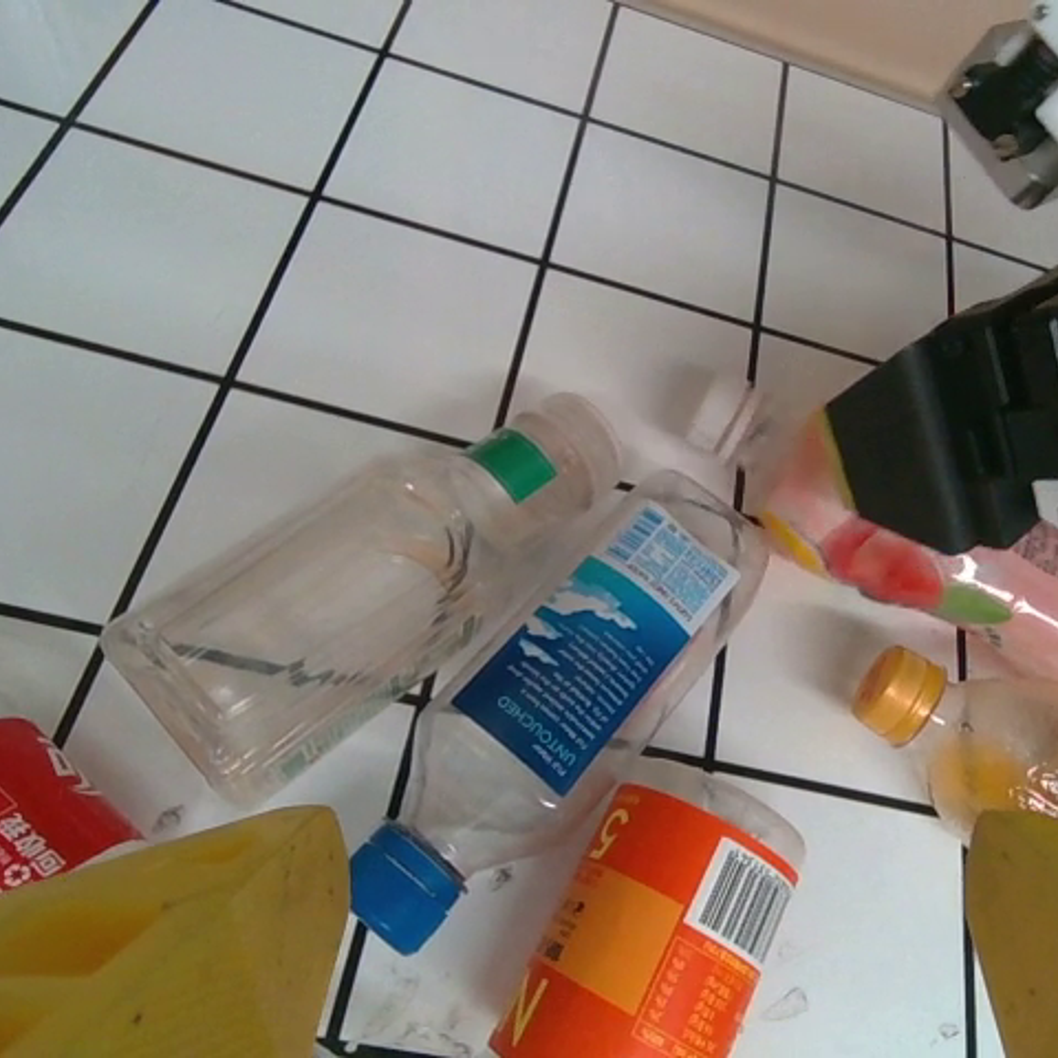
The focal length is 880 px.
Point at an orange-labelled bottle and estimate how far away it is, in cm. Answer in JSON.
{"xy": [660, 937], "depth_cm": 21.7}
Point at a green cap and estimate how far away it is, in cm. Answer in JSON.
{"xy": [514, 463], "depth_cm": 27.9}
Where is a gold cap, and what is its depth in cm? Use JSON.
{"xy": [900, 695], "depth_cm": 28.6}
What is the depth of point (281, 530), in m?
0.245
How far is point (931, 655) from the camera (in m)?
0.346
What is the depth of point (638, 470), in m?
0.348
